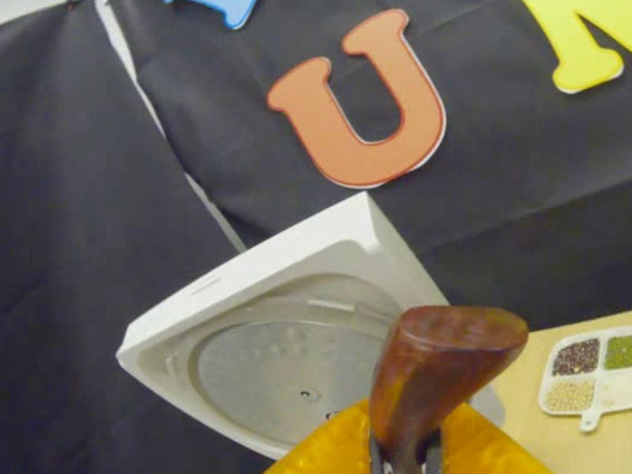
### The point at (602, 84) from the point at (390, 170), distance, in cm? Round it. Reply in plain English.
Measured in 3D, the distance from the point at (602, 84) to the point at (390, 170) is 39 centimetres.

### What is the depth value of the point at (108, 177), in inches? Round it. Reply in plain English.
Relative to the camera, the point at (108, 177) sits at a depth of 28 inches.

